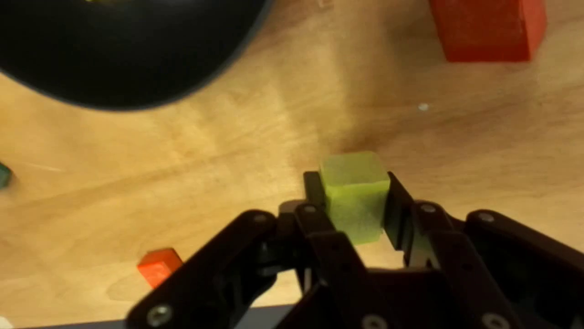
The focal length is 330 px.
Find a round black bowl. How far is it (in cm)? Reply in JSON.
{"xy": [108, 54], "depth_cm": 17.9}
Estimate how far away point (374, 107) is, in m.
0.20
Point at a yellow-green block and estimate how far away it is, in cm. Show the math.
Pixel: (353, 172)
Edge pixels: (350, 153), (366, 242)
Size in the image = sqrt((366 - 350)**2 + (242 - 153)**2) = 90 px
Actual size ~ 4.3 cm
Distance = focal length * actual size / size in the image = 330 * 4.3 / 90 = 15.8 cm
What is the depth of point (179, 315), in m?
0.08
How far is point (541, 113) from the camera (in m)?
0.18
